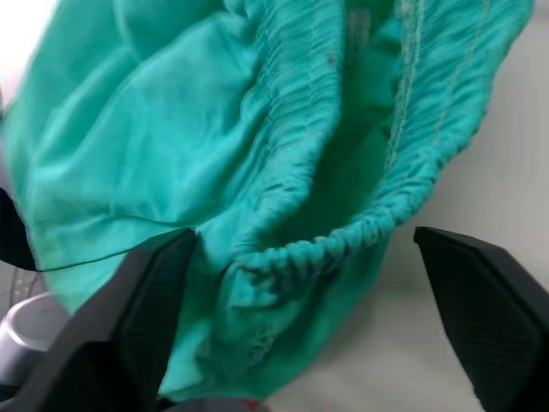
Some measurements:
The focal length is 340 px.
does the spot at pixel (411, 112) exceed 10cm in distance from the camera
No

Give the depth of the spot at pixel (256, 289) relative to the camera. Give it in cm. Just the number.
8.3

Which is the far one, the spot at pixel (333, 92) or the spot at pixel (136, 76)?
spot at pixel (136, 76)

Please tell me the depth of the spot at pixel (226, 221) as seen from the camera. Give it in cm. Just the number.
9.4

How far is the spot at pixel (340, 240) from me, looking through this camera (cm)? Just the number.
7.4

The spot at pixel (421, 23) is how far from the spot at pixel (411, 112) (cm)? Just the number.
2.1

